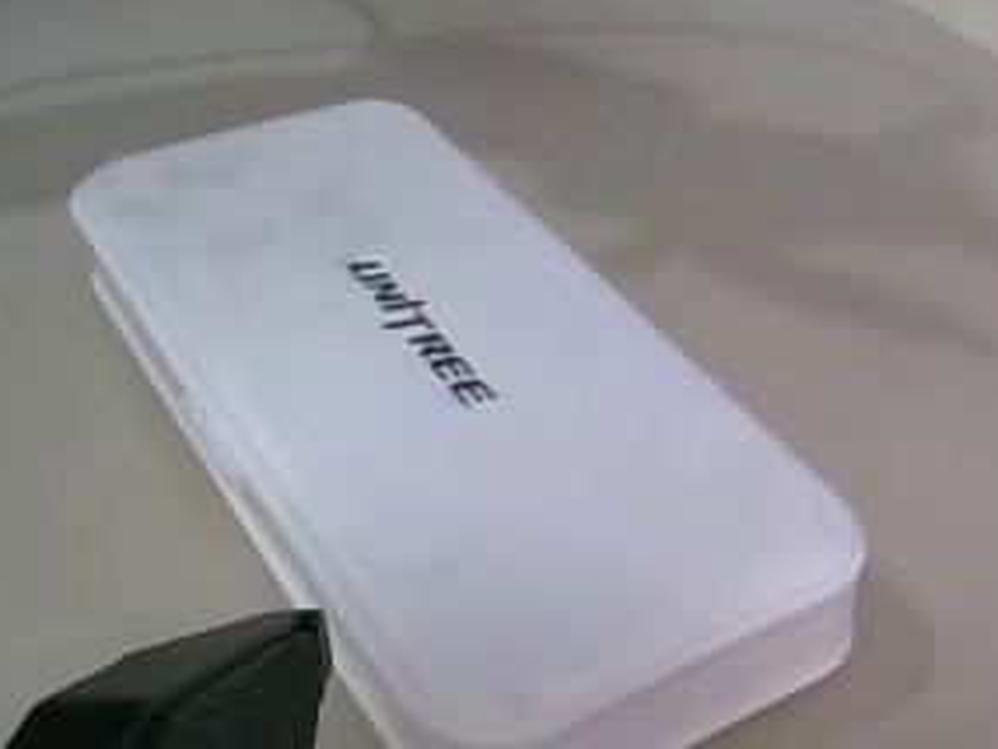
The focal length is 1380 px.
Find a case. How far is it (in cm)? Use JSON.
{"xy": [470, 449], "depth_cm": 25.4}
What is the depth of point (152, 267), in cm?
28.9
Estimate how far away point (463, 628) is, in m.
0.224
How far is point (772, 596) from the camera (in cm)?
23.5
